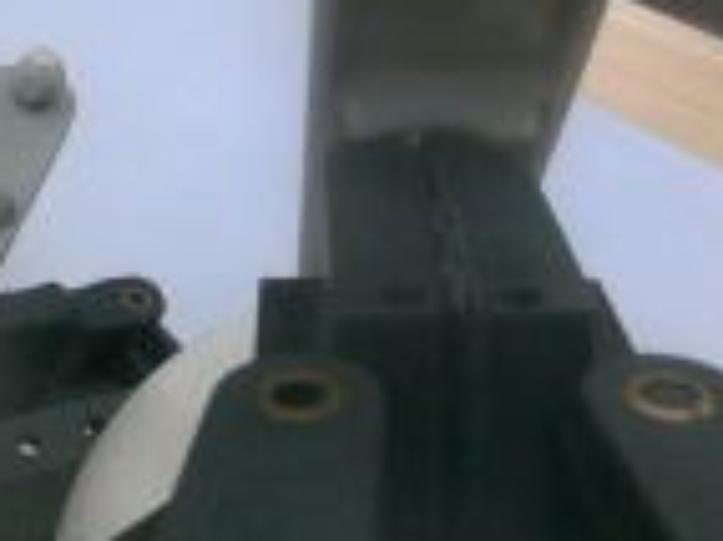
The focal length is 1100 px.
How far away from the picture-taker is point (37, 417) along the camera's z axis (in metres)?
0.16

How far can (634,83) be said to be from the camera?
411mm

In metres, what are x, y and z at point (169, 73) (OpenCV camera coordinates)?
(-0.064, -0.066, 0.360)

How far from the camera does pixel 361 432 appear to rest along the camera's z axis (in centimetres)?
6.7

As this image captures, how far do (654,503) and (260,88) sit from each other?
30.8cm

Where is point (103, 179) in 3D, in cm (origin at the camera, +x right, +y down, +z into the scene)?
(-7.7, -2.7, 32.4)

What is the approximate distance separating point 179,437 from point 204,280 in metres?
0.19

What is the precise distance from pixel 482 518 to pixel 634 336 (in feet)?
0.73

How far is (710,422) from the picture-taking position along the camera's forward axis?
0.229ft

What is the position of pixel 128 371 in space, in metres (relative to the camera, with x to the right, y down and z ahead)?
(-0.038, 0.016, 0.182)

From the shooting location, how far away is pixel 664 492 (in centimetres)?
6.3

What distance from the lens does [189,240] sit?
1.012 ft

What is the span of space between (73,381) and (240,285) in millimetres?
124

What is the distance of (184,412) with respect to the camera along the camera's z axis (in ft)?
0.36

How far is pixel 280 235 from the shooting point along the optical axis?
12.27 inches

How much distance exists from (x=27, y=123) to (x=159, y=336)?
7.6 centimetres

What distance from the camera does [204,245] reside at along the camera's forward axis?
30.8 centimetres
